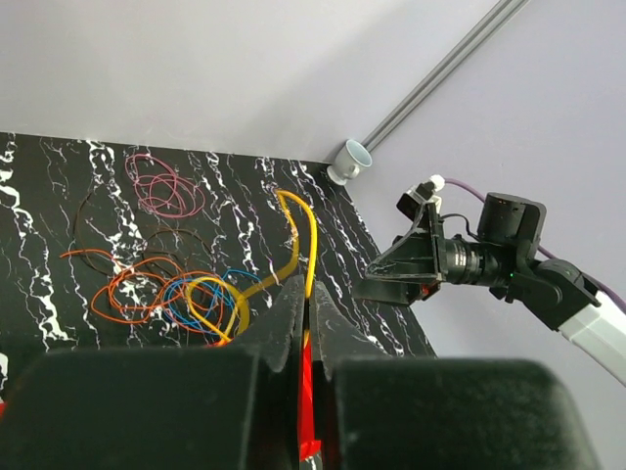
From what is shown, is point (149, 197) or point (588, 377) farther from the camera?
point (149, 197)

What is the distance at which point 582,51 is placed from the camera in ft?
2.283

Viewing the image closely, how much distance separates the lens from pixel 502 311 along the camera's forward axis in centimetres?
82.7

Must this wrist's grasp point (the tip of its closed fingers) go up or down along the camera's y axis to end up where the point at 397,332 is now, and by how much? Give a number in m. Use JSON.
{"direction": "down", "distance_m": 0.187}

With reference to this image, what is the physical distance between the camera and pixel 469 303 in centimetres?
87.3

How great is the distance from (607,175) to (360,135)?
536 millimetres

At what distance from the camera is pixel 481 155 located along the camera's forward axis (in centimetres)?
83.1

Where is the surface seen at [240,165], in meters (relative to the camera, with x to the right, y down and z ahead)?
(-0.160, -0.156, 0.819)

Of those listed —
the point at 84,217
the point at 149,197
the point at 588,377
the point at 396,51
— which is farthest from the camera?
the point at 396,51

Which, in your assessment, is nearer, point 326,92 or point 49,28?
point 49,28

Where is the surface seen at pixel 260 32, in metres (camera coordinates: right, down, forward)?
(-0.084, -0.320, 0.588)

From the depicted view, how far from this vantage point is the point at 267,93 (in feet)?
2.334

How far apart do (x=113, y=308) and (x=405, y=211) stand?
0.418m

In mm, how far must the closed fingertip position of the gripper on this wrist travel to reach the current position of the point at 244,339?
64

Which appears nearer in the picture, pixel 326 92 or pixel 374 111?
pixel 326 92

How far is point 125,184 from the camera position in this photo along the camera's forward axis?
62.4cm

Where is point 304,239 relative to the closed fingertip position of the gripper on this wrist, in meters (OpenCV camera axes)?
(-0.019, -0.018, 0.668)

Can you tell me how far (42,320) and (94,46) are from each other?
1.165ft

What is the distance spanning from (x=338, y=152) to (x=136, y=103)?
1.766ft

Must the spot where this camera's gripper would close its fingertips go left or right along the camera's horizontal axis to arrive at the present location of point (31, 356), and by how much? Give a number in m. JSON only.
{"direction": "left", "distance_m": 0.022}

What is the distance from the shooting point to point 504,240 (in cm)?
46.2

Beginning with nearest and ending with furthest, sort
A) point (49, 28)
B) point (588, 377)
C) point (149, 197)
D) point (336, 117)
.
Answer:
1. point (588, 377)
2. point (49, 28)
3. point (149, 197)
4. point (336, 117)

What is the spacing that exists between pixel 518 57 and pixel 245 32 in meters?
0.555

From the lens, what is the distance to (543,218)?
1.472 ft

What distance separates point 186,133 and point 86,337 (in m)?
0.404

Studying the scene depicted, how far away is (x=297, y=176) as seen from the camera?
0.927 m

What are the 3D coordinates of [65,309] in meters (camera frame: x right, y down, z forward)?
(-0.313, 0.089, 0.474)
